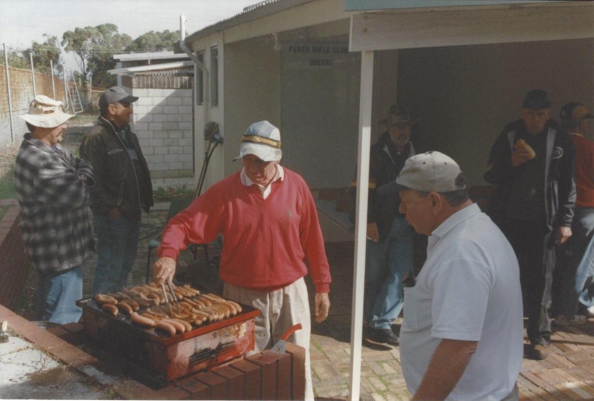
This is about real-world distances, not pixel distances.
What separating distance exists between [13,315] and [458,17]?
3034mm

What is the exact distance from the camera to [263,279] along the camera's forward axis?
343 centimetres

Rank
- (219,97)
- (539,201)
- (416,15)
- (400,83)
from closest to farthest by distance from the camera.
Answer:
1. (416,15)
2. (539,201)
3. (400,83)
4. (219,97)

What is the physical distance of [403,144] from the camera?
493cm

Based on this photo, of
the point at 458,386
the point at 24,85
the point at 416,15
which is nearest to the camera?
the point at 458,386

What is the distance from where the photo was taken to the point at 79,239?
4234 millimetres

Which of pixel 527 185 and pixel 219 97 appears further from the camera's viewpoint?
pixel 219 97

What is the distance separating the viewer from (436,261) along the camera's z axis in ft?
7.04

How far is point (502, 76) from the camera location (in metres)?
7.50

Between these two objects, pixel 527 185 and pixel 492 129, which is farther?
pixel 492 129

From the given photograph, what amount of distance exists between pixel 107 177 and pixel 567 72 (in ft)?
18.5

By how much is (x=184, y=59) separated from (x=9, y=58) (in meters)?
7.51

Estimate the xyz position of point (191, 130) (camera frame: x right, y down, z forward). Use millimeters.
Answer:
(-2424, -1602, 13742)

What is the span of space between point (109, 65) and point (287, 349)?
30.6m

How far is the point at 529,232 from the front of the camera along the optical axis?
15.8 feet

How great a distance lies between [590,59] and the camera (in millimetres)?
7305

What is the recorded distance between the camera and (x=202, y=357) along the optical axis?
2.75 m

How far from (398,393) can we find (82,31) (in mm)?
28086

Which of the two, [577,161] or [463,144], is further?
[463,144]

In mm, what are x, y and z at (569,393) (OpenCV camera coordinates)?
(1995, 1411, 4359)

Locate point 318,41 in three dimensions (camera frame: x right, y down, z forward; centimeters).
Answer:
(27, -197, 739)

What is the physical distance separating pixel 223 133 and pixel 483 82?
3.58 m

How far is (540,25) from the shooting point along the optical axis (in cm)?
328
